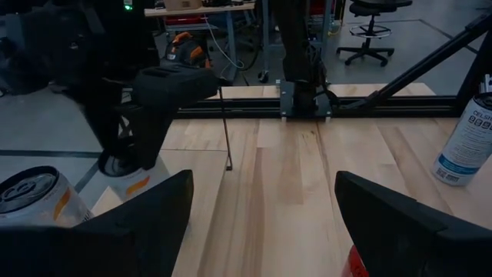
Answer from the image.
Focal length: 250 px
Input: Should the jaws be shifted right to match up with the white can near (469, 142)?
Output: yes
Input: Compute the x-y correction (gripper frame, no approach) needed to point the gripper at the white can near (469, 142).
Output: Move the gripper 32.4 cm to the right and 7.4 cm down.
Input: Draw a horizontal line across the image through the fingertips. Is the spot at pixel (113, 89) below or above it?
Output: In the image, the spot at pixel (113, 89) is above the fingertips.
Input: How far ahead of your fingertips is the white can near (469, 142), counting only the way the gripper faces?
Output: Around 25.4 cm to go.
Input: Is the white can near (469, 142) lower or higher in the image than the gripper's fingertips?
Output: In the image, the white can near (469, 142) appears higher than the gripper's fingertips.
